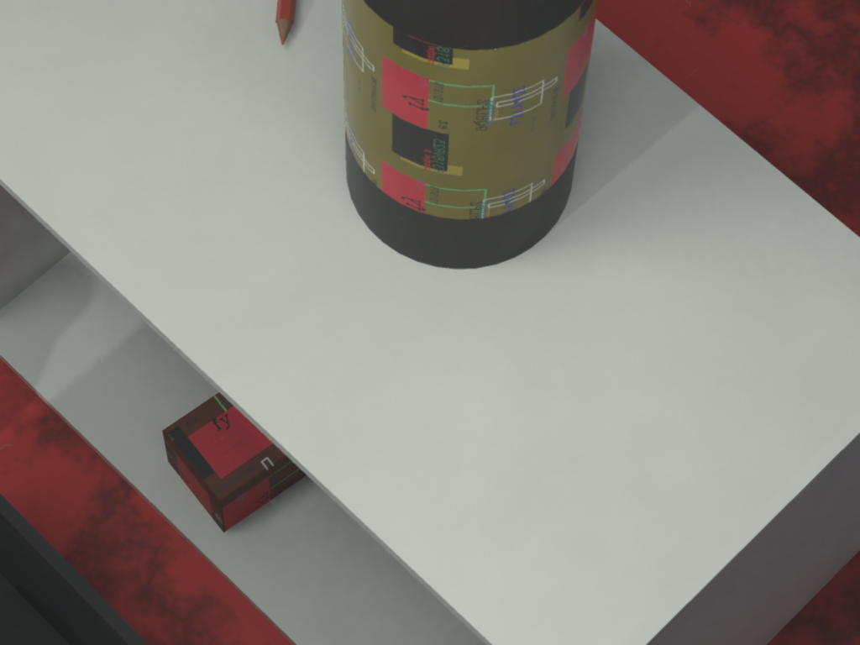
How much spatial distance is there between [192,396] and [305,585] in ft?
0.355

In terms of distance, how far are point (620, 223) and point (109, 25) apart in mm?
218

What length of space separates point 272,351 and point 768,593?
0.791 feet

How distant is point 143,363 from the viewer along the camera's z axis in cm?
119.1

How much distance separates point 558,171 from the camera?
92.8 cm

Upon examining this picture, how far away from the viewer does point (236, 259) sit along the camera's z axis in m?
0.960

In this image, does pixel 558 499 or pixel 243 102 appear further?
pixel 243 102

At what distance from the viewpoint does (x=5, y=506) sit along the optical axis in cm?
103.6

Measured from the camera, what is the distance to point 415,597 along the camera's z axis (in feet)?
3.749

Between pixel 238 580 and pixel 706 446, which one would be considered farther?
pixel 238 580

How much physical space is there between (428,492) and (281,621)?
0.781 feet

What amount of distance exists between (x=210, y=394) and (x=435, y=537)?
29.6 cm

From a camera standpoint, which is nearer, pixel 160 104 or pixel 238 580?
pixel 160 104

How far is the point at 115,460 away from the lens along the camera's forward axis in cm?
116.9

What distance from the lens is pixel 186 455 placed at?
1130 mm

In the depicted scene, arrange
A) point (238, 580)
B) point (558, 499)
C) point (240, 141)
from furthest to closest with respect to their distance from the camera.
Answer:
point (238, 580)
point (240, 141)
point (558, 499)

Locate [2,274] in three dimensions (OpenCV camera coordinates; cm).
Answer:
(-19.9, -2.2, 117.9)

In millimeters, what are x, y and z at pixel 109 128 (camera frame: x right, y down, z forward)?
(-125, -75, 984)

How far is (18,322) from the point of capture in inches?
47.22

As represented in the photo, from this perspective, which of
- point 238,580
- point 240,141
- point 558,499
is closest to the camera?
point 558,499

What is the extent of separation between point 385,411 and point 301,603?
0.231 meters

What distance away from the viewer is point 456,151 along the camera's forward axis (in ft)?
2.887

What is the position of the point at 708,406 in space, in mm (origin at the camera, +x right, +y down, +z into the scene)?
(103, 31, 937)
